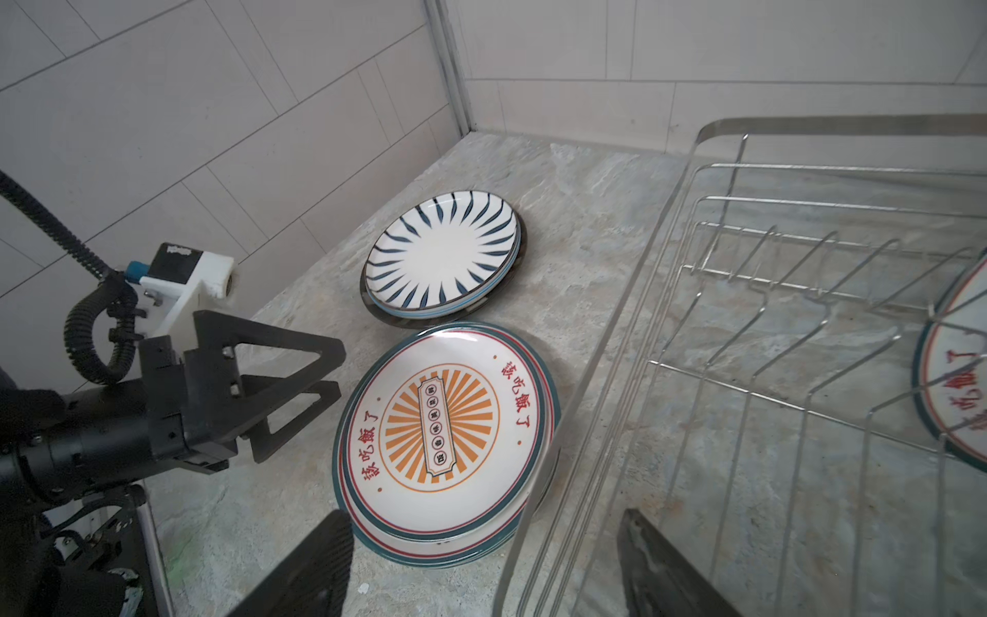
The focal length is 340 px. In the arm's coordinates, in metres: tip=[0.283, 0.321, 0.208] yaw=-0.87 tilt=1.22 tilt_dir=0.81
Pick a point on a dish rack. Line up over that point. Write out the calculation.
Dish rack: pixel (742, 422)
Where the gripper would land: (550, 609)
Gap right in the picture ≈ 0.160 m
Gap up in the picture ≈ 0.101 m
Picture right, in the arm's axes = (cos(yaw), sin(yaw)) = (cos(-0.87), sin(-0.87)) = (0.645, -0.764)
Picture up, in the arm's axes = (-sin(yaw), cos(yaw)) = (0.764, 0.645)
Move = gap right * picture right + gap up * picture up = 0.160 * (0.645, -0.764) + 0.101 * (0.764, 0.645) = (0.180, -0.057) m
New position = tip + move = (0.283, 0.321) + (0.180, -0.057) = (0.463, 0.264) m
Distance to move = sqrt(0.180^2 + (-0.057)^2) = 0.189 m
Already lined up (within 0.02 m)? 0.189 >= 0.02, so no
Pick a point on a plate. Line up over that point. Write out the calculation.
Plate: pixel (443, 253)
Where the gripper would land: (550, 609)
Gap right in the picture ≈ -0.079 m
Gap up in the picture ≈ 0.337 m
Picture right, in the arm's axes = (cos(yaw), sin(yaw)) = (cos(-0.87), sin(-0.87)) = (0.645, -0.764)
Picture up, in the arm's axes = (-sin(yaw), cos(yaw)) = (0.764, 0.645)
Move = gap right * picture right + gap up * picture up = -0.079 * (0.645, -0.764) + 0.337 * (0.764, 0.645) = (0.207, 0.278) m
New position = tip + move = (0.283, 0.321) + (0.207, 0.278) = (0.490, 0.599) m
Distance to move = sqrt(0.207^2 + 0.278^2) = 0.347 m
Already lined up (within 0.02 m)? 0.347 >= 0.02, so no
